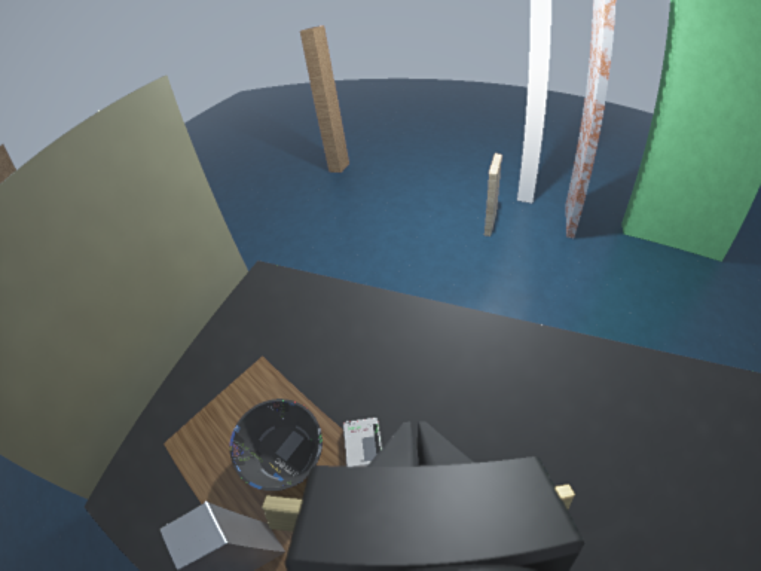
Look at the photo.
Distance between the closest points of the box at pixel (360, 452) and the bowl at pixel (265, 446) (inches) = 1.4
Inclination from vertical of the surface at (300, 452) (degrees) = 89
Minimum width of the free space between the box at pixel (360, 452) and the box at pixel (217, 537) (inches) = 5.7
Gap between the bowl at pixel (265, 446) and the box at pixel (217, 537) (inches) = 1.7
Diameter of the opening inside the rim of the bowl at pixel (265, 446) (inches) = 5.2
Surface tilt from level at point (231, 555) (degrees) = 90
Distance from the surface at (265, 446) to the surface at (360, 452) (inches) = 5.8
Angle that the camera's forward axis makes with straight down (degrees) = 44
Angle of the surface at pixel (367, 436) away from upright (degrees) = 90
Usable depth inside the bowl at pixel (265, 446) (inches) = 1.6
